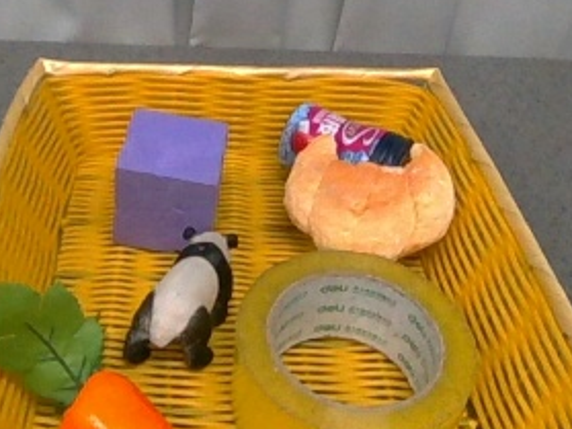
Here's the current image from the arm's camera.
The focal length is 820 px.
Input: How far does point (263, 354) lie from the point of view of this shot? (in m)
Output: 0.386 m
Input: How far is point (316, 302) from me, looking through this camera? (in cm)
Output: 43.6 cm
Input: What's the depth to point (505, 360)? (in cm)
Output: 42.9 cm
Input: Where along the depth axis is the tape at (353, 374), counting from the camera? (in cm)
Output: 44.7 cm
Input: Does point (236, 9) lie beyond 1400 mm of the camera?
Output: no
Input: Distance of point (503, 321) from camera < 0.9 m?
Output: yes
